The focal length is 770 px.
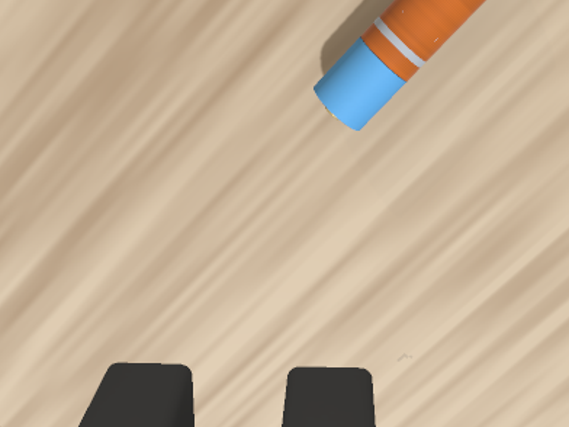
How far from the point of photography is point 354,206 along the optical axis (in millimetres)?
189

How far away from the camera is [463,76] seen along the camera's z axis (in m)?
0.175

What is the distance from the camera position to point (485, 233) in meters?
0.187

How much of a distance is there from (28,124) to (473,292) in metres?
0.117

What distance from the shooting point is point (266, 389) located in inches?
8.26

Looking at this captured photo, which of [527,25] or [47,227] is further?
[47,227]

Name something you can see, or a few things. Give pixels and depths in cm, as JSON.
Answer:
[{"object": "battery", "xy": [415, 25], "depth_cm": 15.8}]

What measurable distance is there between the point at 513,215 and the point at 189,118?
8.2cm

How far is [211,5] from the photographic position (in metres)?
0.176

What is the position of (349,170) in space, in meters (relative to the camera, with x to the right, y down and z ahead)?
(0.016, -0.010, 0.186)

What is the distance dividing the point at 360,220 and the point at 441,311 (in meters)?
0.032

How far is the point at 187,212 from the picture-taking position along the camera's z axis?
0.637 feet

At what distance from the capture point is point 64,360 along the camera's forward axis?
21.3cm

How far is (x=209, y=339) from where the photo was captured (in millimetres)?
206

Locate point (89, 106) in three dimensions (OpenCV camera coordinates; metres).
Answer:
(-0.046, -0.025, 0.187)

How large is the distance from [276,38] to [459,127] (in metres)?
0.047
